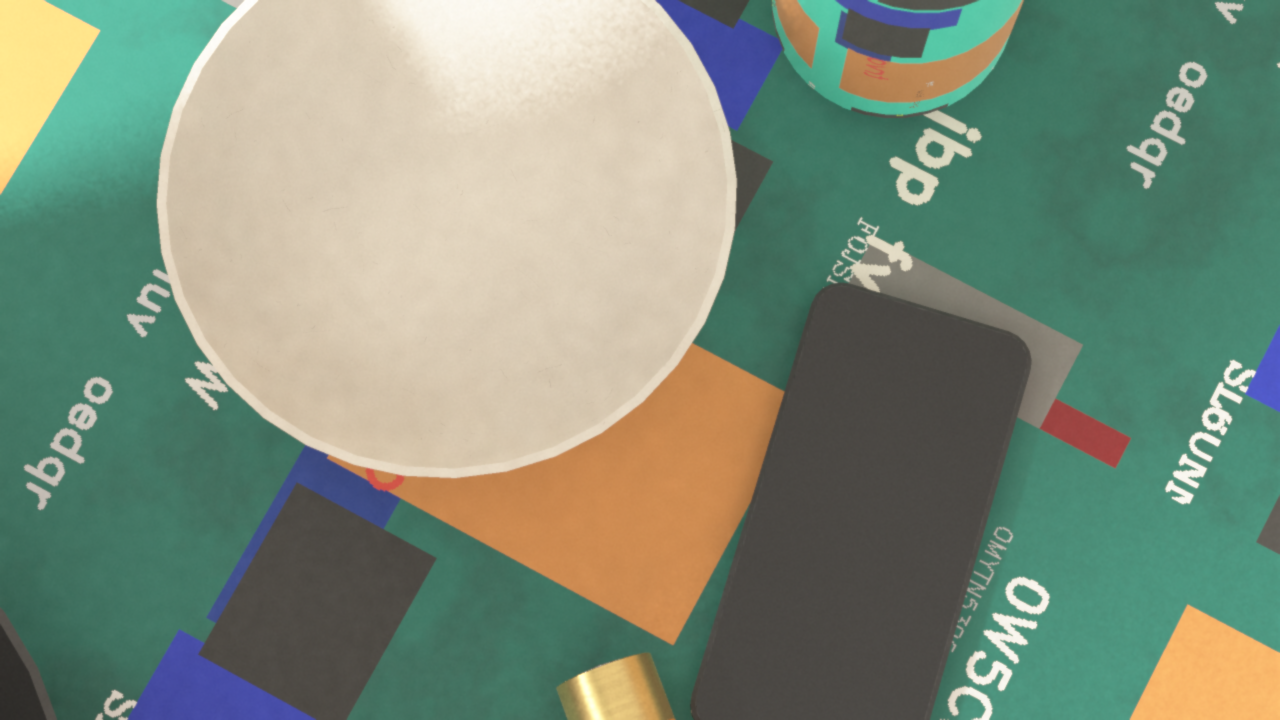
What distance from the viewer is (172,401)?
96.8 centimetres

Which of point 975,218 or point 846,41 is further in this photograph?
point 975,218

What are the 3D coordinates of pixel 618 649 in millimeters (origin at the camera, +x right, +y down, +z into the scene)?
(-7, 97, 951)

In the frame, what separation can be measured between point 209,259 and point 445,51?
4.41 inches

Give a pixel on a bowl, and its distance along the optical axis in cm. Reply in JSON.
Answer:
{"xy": [446, 220], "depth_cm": 97.7}

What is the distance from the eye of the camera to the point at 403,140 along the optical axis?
0.983 meters

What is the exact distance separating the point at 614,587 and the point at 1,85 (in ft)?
0.911

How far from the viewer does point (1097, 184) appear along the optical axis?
3.229 feet

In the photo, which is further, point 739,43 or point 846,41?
point 739,43

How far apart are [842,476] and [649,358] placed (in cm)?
8.1

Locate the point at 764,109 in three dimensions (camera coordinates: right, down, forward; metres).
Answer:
(0.043, -0.087, 0.990)

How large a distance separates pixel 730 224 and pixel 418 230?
0.123m

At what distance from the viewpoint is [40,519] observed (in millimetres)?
960

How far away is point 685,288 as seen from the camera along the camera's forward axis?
3.063 ft

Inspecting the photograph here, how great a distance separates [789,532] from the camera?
37.42 inches

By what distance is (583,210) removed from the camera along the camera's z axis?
0.977 m

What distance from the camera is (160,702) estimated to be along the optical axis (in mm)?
947

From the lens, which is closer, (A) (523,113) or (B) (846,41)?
(B) (846,41)
